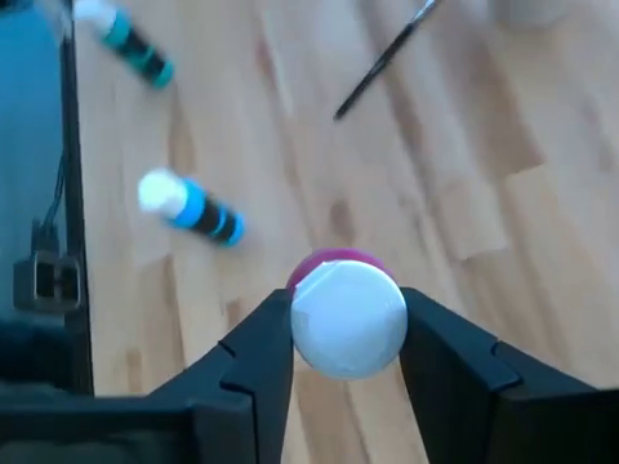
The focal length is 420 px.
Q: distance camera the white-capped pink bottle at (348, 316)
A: Around 9.4 centimetres
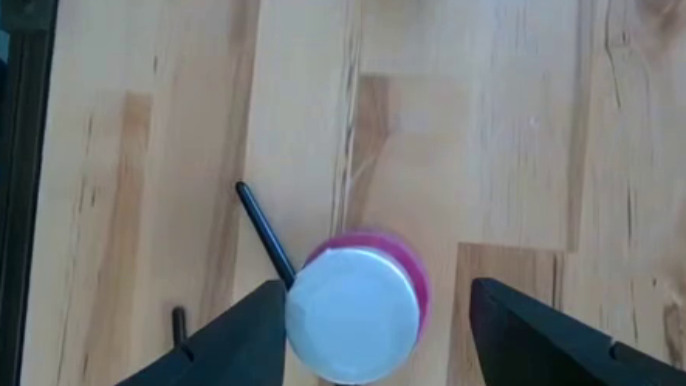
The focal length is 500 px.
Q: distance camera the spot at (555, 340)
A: Around 7.3 centimetres
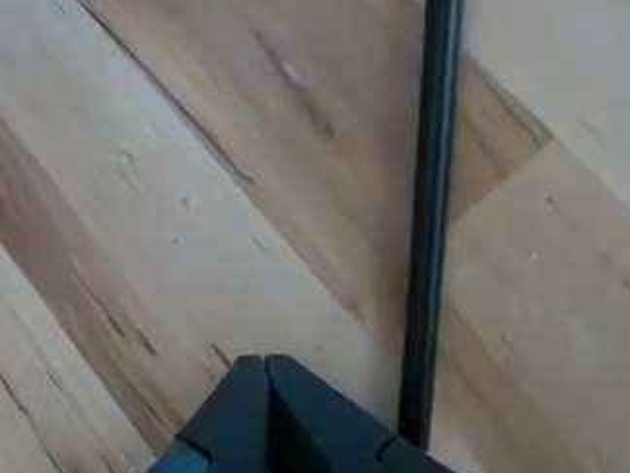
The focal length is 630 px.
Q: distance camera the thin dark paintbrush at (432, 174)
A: Around 10.7 centimetres
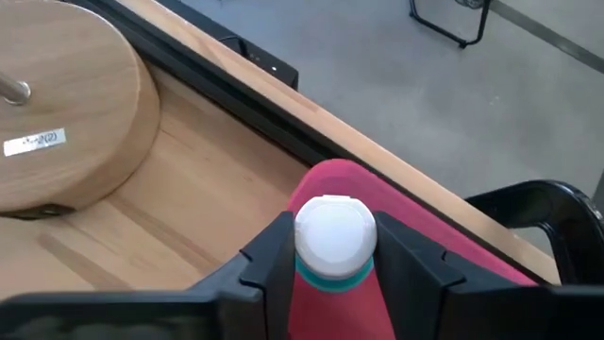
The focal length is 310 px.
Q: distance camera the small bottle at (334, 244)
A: Around 9.2 centimetres
